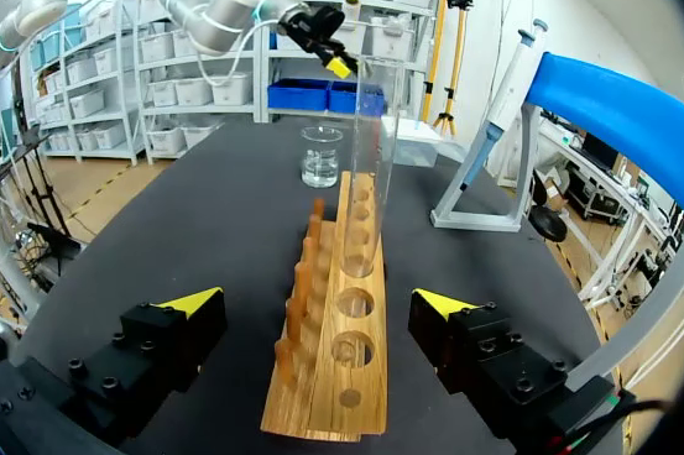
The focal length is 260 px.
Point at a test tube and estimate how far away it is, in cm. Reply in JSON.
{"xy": [379, 103], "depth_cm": 10.6}
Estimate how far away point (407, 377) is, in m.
0.168
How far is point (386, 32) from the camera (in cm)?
140.9
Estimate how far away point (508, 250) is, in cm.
30.0
